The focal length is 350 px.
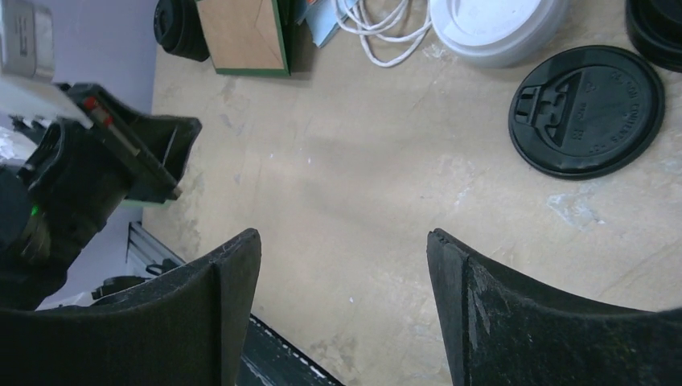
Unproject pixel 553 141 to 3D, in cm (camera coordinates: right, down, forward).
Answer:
(14.2, -4.0, 23.9)

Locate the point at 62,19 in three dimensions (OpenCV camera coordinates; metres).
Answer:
(-0.496, -0.312, 0.601)

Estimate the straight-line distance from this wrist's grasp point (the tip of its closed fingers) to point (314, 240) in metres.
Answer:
0.27

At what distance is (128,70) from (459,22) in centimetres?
69.1

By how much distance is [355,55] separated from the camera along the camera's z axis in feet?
1.20

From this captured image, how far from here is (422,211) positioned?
320 millimetres

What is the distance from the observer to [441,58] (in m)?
0.30

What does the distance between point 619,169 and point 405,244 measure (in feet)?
0.57

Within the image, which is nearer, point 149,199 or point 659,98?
point 659,98

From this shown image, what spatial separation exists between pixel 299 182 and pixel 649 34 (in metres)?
0.33

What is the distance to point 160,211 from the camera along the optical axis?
2.259 ft

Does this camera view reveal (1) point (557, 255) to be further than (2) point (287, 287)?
No

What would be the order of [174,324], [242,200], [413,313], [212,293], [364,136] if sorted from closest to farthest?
[174,324]
[212,293]
[413,313]
[364,136]
[242,200]

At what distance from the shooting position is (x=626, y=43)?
0.22 meters

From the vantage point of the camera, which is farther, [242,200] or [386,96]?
[242,200]

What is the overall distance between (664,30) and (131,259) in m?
0.91

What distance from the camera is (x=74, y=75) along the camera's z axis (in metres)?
0.63

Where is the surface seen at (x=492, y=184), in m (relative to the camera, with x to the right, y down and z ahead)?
(0.116, -0.011, 0.280)

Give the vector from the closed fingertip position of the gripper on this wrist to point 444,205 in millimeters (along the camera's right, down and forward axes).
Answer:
(86, -9, 156)

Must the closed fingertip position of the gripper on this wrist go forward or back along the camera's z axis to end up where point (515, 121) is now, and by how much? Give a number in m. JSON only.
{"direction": "forward", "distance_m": 0.102}

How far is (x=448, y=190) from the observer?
304 mm

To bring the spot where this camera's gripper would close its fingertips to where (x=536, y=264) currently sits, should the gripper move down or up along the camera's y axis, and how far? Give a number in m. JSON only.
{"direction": "down", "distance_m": 0.034}

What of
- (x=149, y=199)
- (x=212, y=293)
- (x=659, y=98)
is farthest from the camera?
(x=149, y=199)

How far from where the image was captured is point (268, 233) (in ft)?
1.53

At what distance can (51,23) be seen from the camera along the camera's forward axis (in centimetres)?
19.9

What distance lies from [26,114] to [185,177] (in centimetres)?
40.3

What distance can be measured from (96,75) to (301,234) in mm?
555
